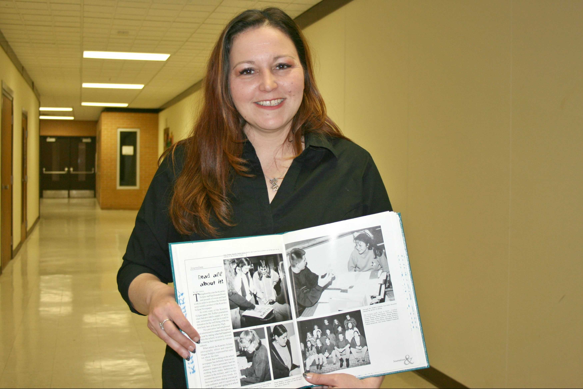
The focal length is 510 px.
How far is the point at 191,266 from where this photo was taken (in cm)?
101

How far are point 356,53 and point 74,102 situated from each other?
12726mm

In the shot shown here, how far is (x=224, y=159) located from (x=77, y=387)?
2.89m

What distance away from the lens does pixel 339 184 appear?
1255 millimetres

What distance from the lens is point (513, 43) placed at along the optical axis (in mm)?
2785

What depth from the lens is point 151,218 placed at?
4.03 feet

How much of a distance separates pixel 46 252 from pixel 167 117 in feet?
23.7

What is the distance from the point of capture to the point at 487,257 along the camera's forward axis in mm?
3039

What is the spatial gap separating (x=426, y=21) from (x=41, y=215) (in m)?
13.3

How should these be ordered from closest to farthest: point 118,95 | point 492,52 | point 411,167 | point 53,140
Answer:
point 492,52 → point 411,167 → point 118,95 → point 53,140

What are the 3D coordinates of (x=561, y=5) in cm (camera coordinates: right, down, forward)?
(131, -91, 247)

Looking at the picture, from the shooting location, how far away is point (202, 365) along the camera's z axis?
38.3 inches

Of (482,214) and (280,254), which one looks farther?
(482,214)

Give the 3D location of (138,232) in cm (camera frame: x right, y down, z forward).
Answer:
(-37, 9, 123)

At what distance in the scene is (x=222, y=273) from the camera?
1.03 metres

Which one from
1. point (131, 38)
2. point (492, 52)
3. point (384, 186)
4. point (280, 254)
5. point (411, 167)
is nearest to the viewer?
point (280, 254)

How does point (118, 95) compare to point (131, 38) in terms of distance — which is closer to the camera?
point (131, 38)

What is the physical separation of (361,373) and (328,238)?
0.28 metres

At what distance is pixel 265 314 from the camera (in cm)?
104

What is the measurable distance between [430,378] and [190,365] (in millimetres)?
3186

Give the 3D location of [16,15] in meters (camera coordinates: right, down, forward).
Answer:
(-3.17, -2.06, 5.89)

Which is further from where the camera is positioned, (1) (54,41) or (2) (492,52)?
(1) (54,41)

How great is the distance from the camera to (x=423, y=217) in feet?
12.2
